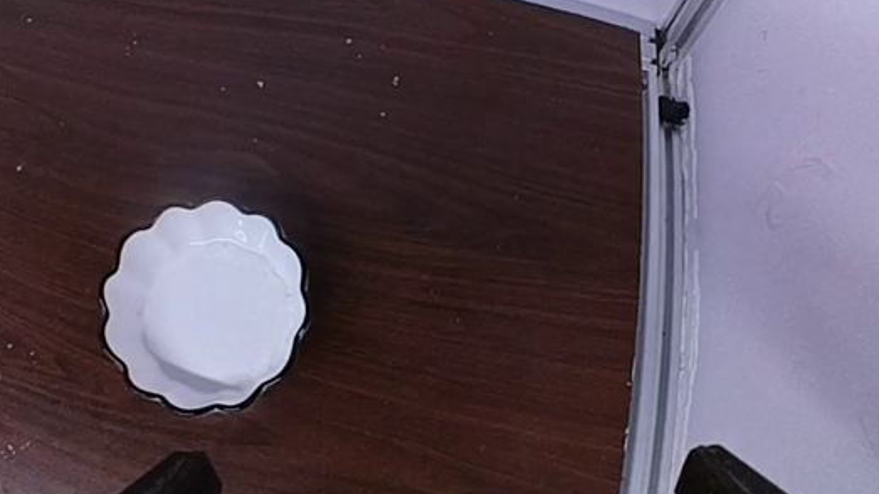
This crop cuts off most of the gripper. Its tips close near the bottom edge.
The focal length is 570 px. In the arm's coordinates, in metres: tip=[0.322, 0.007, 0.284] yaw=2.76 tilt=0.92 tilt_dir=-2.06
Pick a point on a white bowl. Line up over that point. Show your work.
White bowl: at (205, 288)
Going straight down, the gripper lands at: (394, 480)
Error right in the image: about -0.131 m
Error up in the image: about 0.120 m
Image right, in the arm's axes = (cos(yaw), sin(yaw)) = (cos(2.76), sin(2.76)) = (-0.928, 0.372)
Image up, in the arm's axes = (-sin(yaw), cos(yaw)) = (-0.372, -0.928)
Move = error right * image right + error up * image up = -0.131 * (-0.928, 0.372) + 0.120 * (-0.372, -0.928) = (0.077, -0.160) m
Goal = tip + move = (0.322, 0.007) + (0.077, -0.160) = (0.399, -0.153) m
Length of the move = sqrt(0.077^2 + (-0.160)^2) = 0.178 m
Lined up already (within 0.02 m)? 0.178 >= 0.02, so no
